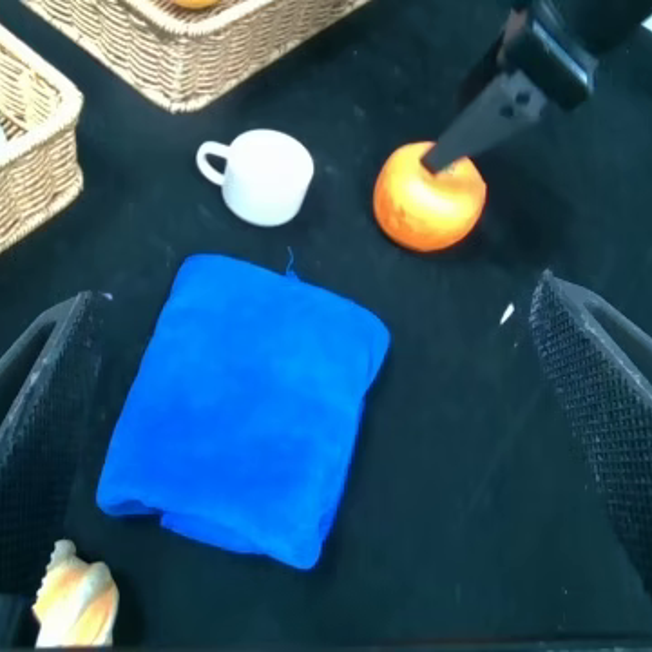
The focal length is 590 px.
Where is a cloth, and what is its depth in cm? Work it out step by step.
Pixel: (241, 408)
Endpoints: (139, 364), (357, 432)
Size in the image = √((357 − 139)² + (432 − 364)²) = 228 px
Physical size ≈ 11.8 cm
Distance from the camera = focal length × physical size ÷ size in the image = 590 × 11.8 ÷ 228 = 30.5 cm
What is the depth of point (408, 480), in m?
0.321
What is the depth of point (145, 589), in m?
0.266
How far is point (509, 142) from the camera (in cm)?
50.1
